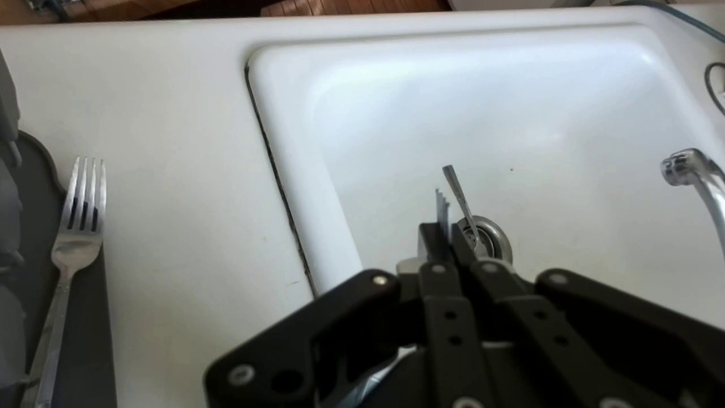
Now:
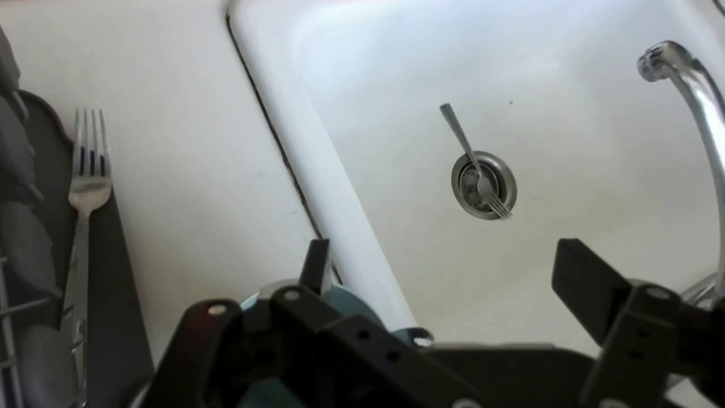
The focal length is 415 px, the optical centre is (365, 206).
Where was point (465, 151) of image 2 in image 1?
[465, 214]
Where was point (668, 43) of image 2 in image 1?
[693, 151]
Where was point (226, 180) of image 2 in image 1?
[227, 242]
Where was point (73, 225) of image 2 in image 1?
[52, 286]
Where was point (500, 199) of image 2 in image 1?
hidden
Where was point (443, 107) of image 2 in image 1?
[445, 169]
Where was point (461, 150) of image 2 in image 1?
[460, 213]
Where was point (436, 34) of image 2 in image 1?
[448, 101]
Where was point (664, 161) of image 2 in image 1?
[658, 244]
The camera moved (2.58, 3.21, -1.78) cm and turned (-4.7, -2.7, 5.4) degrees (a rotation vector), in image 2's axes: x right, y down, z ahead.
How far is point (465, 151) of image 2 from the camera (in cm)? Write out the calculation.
Same point in image 1: (465, 214)
Lens distortion: small
Corrected for the turn = (465, 214) rotated by (4.7, 2.7, -5.4) degrees = (485, 169)
Parallax in x = 485 - 465 = 20 px
Pixels from centre = 485 - 365 = 120 px
Depth = (focal length × move right - pixels from centre × move ahead) / parallax = (415 × 2.58 - 120 × (-1.78)) / 20 = (1070.7 - (-213.6)) / 20 = 1284.3 / 20 = 64.2 cm
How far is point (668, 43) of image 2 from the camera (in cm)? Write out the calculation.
Same point in image 1: (693, 151)
Lens distortion: small
Corrected for the turn = (693, 151) rotated by (4.7, 2.7, -5.4) degrees = (724, 79)
Parallax in x = 724 - 668 = 56 px
Pixels from centre = 724 - 365 = 359 px
Depth = (focal length × move right - pixels from centre × move ahead) / parallax = (415 × 2.58 - 359 × (-1.78)) / 56 = (1070.7 - (-639.02)) / 56 = 1709.72 / 56 = 30.5 cm
